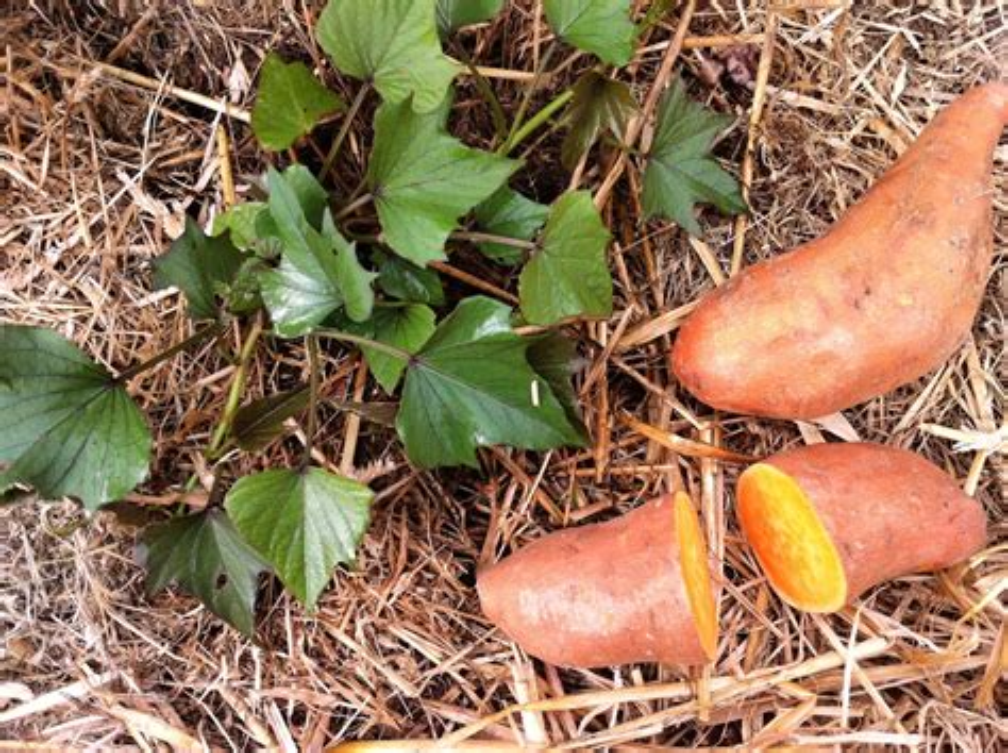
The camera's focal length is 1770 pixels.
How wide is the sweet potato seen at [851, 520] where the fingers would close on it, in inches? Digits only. 2.5
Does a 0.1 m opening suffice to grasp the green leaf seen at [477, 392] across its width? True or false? true
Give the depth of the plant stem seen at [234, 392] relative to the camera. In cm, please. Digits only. 72.8
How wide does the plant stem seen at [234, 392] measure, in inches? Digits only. 0.2
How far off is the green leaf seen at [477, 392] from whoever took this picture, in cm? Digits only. 70.1
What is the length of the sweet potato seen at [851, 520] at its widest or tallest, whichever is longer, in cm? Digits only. 10.0
